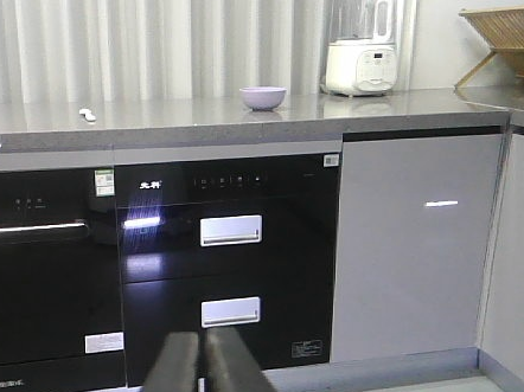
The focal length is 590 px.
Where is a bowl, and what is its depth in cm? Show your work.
Location: (256, 97)
Edge pixels: (242, 98), (283, 98)
Span in pixels = 283 − 242 = 41 px
True span ≈ 11.3 cm
Distance from the camera = focal length × true span / span in pixels = 590 × 11.3 / 41 = 162.6 cm
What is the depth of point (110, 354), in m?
1.553
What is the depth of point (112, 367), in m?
1.566
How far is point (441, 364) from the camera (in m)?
1.796
